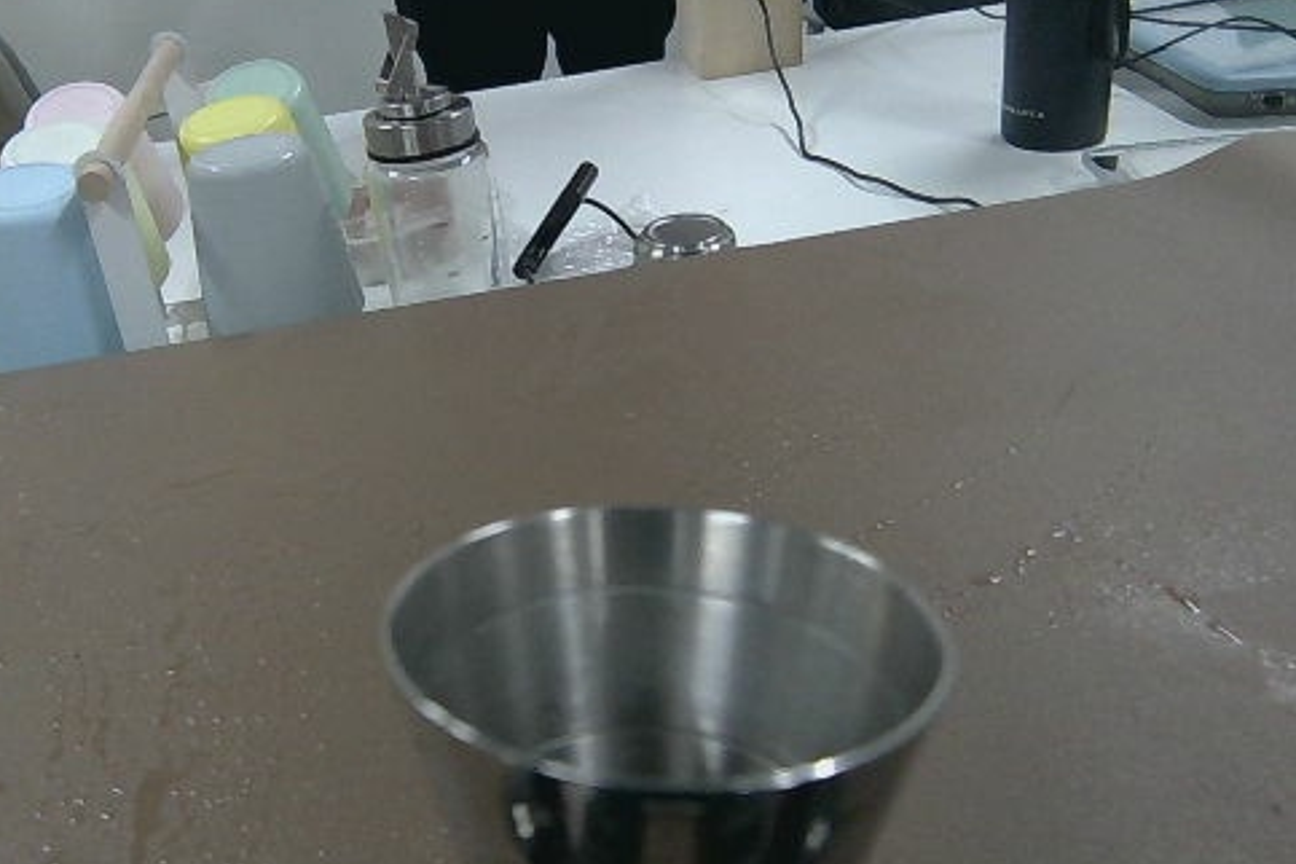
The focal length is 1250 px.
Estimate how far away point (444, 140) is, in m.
0.556
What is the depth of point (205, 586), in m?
0.370
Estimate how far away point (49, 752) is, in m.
0.316
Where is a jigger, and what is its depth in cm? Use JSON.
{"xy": [674, 704], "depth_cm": 21.9}
